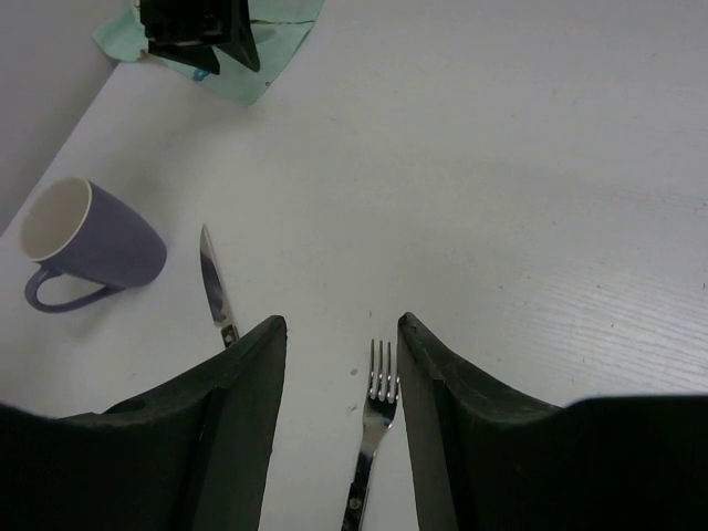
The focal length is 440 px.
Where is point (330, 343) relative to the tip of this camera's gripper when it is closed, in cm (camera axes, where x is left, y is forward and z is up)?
(1.6, 20.0, -4.0)

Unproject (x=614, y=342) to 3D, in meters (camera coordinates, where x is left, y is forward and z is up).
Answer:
(-0.167, 0.280, -0.048)

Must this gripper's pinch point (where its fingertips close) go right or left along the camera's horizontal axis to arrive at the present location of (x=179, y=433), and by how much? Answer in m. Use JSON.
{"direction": "left", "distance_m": 0.021}

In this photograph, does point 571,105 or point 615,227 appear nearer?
point 615,227

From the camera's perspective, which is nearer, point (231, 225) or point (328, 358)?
point (328, 358)

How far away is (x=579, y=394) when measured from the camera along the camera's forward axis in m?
0.28

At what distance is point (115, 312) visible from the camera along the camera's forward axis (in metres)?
0.44

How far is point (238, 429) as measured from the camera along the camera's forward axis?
9.2 centimetres

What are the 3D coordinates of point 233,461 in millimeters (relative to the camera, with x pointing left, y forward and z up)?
(25, 90, -40)

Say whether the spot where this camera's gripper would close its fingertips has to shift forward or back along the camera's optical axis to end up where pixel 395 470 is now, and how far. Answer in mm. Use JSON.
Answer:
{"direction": "forward", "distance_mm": 147}

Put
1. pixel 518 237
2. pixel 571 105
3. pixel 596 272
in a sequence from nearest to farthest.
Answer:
pixel 596 272, pixel 518 237, pixel 571 105

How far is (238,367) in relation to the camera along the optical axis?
0.10 meters

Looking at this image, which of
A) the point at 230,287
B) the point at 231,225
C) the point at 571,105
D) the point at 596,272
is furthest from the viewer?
the point at 231,225

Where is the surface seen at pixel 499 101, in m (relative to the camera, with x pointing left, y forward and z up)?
(-0.124, 0.377, 0.145)

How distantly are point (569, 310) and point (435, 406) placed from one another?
25.1 cm

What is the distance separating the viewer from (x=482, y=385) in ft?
0.28

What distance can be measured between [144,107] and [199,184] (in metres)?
0.18

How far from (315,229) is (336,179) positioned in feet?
0.17

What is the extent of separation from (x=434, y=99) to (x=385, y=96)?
50 millimetres

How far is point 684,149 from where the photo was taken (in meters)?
0.31

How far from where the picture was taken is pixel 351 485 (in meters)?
0.30

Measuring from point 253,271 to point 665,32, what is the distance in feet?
1.30

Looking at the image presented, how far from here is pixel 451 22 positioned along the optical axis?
431 millimetres

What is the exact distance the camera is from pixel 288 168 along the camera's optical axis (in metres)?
0.43

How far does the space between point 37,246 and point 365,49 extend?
1.212 ft

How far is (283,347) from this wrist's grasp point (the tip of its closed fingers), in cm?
2.1

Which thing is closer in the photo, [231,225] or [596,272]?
[596,272]
